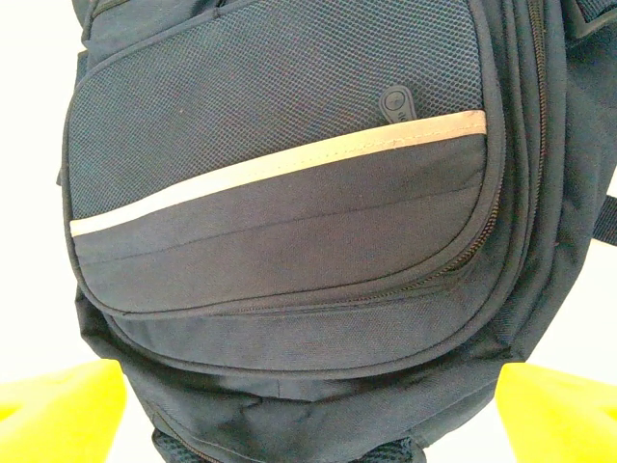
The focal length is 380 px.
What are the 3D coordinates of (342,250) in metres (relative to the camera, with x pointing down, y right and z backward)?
(0.008, 0.013, -0.157)

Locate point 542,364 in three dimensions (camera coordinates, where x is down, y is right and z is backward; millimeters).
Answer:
(69, 120, -194)

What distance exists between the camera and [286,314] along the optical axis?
17.5 cm

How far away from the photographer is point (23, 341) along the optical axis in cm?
37.5

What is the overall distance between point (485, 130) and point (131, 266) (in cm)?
18.0

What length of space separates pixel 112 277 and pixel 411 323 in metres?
0.160

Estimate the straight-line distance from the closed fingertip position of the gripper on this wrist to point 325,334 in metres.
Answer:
0.076

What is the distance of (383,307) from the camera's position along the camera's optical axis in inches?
6.12

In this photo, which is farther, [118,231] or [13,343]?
[13,343]

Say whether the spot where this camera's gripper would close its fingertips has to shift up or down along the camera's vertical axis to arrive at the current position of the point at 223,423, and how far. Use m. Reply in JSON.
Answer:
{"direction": "down", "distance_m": 0.066}

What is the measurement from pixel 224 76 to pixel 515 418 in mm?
183

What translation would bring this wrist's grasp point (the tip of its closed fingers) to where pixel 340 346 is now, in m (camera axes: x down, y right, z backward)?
(0.015, 0.012, -0.073)

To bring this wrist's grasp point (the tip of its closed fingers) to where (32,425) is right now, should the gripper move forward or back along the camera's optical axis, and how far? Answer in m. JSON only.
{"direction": "back", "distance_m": 0.029}

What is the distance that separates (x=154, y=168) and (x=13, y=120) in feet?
1.328

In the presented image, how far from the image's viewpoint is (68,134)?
228 mm

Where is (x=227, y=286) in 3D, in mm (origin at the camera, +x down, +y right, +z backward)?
(26, -39, -174)

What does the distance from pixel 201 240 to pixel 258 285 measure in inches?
1.44

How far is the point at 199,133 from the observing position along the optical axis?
0.188m

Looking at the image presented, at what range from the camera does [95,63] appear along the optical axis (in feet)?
0.797

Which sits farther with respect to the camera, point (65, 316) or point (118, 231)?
point (65, 316)

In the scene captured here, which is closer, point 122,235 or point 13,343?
point 122,235

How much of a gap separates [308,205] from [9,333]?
0.401 m

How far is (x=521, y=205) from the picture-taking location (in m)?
0.144

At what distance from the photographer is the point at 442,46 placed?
15.8 centimetres

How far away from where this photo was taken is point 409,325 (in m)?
0.153
